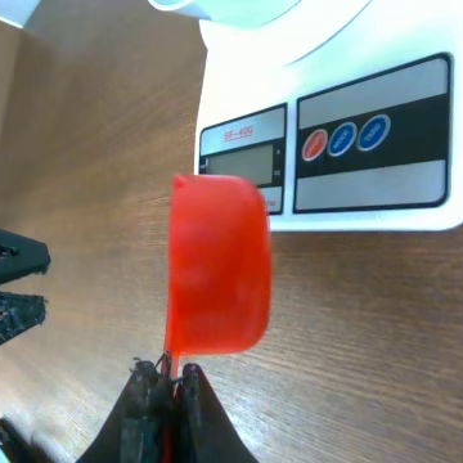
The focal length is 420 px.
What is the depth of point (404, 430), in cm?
15.7
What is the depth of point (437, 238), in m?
0.160
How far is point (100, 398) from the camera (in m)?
0.344
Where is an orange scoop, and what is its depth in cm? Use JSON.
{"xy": [220, 236], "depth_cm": 9.7}
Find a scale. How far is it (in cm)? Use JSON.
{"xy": [342, 103], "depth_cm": 18.1}
